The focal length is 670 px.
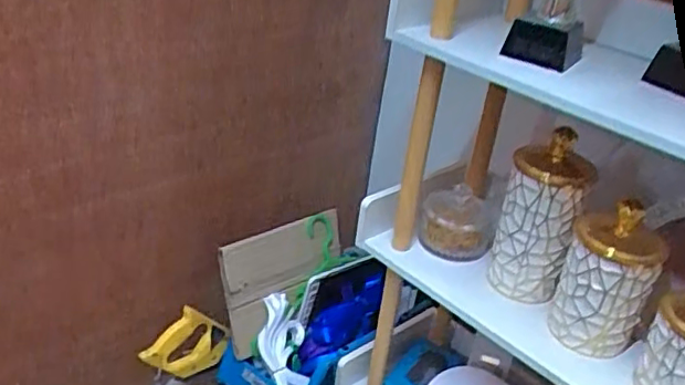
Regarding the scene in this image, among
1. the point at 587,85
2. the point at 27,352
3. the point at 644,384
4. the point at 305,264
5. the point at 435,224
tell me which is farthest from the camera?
the point at 305,264

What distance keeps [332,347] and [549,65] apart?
689 millimetres

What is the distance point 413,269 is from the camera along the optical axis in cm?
103.0

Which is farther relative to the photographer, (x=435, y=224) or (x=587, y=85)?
(x=435, y=224)

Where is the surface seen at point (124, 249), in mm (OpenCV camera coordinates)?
(-396, 103, 1215)

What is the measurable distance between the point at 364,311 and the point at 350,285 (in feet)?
0.209

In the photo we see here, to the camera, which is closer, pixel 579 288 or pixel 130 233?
pixel 579 288

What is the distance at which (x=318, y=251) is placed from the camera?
54.52 inches

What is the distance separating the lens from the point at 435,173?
3.810 feet

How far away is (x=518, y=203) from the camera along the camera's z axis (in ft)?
2.942

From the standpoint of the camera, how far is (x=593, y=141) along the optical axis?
1.137 m

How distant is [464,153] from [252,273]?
1.452 feet

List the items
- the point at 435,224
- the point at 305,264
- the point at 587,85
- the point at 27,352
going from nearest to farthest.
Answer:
the point at 587,85 → the point at 435,224 → the point at 27,352 → the point at 305,264

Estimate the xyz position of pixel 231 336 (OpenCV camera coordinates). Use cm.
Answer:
(-20.5, 26.7, 123.8)

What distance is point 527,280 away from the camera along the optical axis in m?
0.921

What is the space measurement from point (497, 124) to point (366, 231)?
27.5 centimetres

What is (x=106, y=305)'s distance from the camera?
123.2cm

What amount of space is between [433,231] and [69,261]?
597mm

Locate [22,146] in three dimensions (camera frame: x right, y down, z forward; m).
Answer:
(-0.431, -0.062, 0.903)

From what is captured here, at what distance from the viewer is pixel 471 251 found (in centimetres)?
100.1

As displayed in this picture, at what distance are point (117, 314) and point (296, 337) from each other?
0.341m

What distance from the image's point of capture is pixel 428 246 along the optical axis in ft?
3.361

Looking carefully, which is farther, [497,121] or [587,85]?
[497,121]
